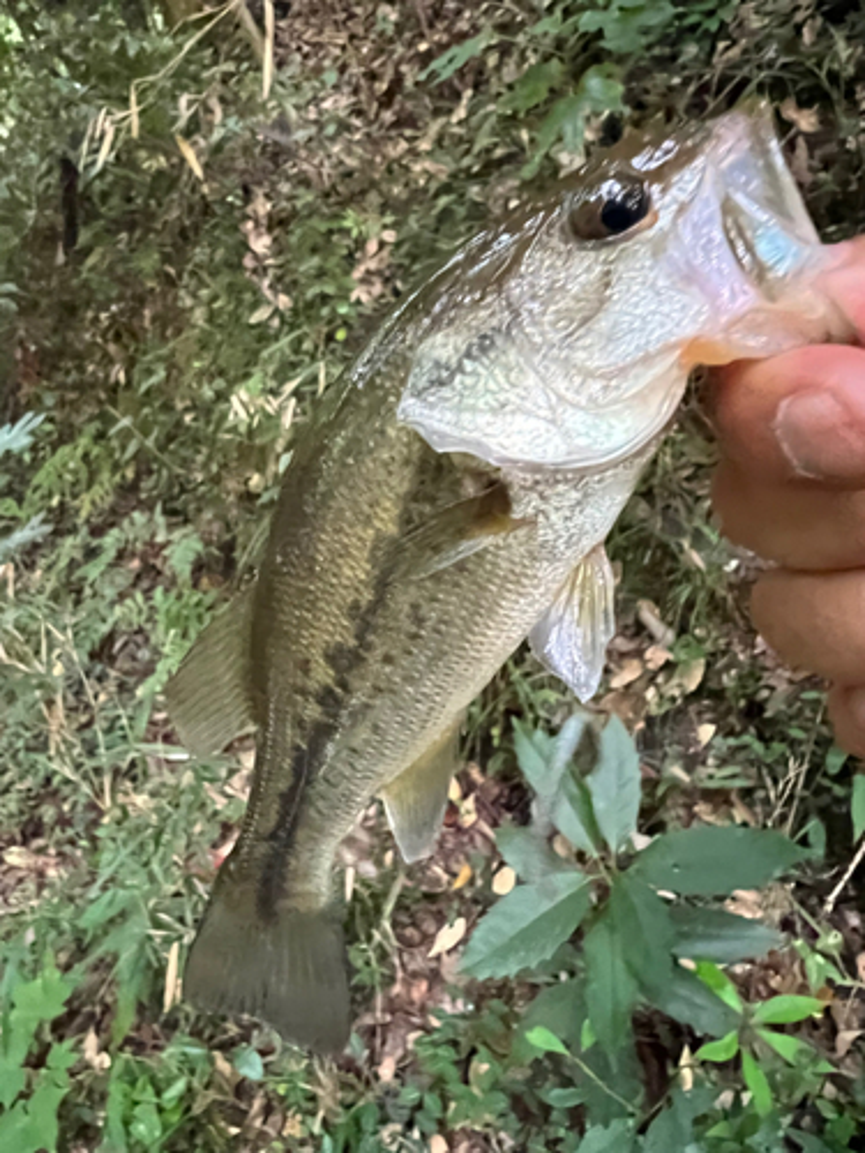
How much is the width of the largemouth bass, in cm? 6.7
What's the range from the camera to the largemouth bass, in cm? 23.6
